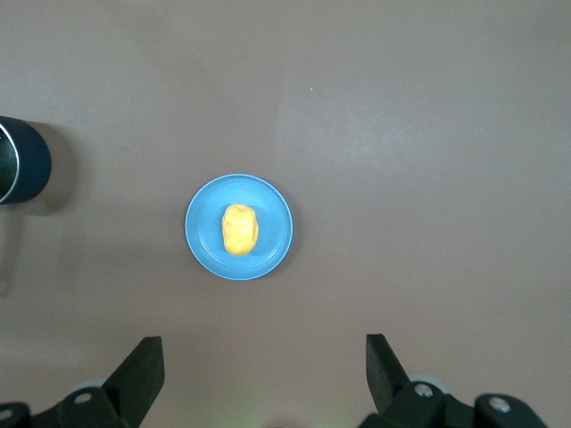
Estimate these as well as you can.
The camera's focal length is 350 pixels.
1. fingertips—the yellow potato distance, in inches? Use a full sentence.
The gap between the jaw tips and the yellow potato is about 17.6 inches.
